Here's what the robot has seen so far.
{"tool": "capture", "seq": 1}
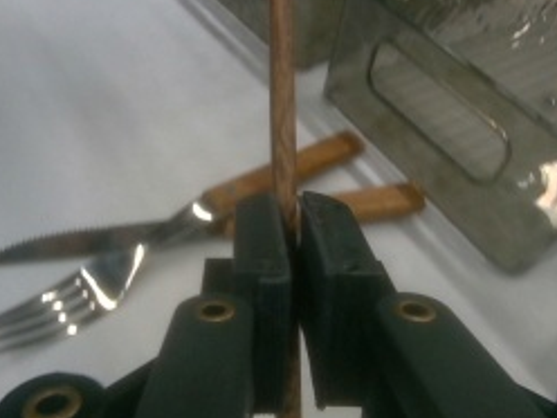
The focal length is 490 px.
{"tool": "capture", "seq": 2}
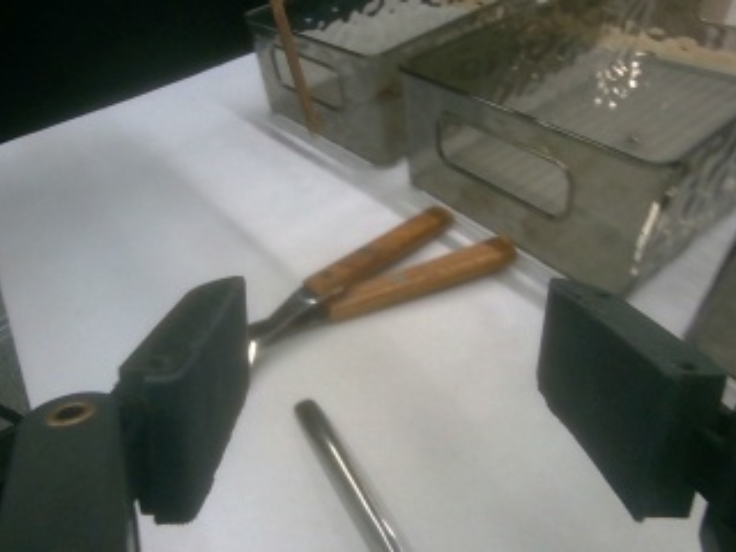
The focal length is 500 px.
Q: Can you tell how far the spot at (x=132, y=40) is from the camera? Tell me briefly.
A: It's 109.0 cm away.
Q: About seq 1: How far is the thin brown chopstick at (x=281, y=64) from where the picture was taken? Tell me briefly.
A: Estimated at 9.7 cm.
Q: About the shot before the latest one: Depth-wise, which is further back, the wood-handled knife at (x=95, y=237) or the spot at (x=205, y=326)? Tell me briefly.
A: The wood-handled knife at (x=95, y=237).
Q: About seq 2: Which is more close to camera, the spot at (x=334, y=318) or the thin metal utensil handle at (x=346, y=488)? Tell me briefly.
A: That would be the thin metal utensil handle at (x=346, y=488).
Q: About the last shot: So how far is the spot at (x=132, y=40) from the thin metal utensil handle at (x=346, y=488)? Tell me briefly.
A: Around 120.5 cm.
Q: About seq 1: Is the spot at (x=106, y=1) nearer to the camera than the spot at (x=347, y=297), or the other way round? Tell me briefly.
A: Closer: the spot at (x=347, y=297)
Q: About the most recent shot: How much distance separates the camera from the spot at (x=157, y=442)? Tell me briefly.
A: Estimated at 6.8 cm.
